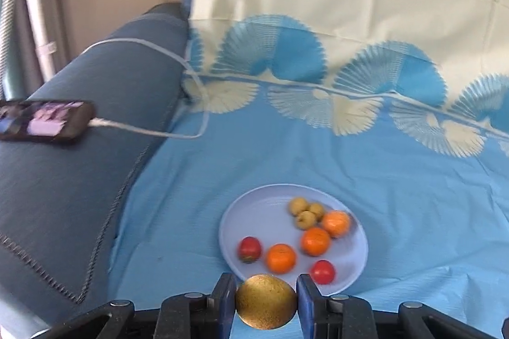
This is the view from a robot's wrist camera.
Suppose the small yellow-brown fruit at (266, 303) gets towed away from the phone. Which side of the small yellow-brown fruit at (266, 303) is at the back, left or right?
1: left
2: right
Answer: 1: left
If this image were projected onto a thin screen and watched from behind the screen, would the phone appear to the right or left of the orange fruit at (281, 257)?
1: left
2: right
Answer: 2: right
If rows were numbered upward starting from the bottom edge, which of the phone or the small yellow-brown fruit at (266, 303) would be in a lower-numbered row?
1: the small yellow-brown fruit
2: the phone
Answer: 1: the small yellow-brown fruit
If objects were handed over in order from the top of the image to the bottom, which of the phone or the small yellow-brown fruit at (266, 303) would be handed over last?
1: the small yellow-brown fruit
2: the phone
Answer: 1: the small yellow-brown fruit
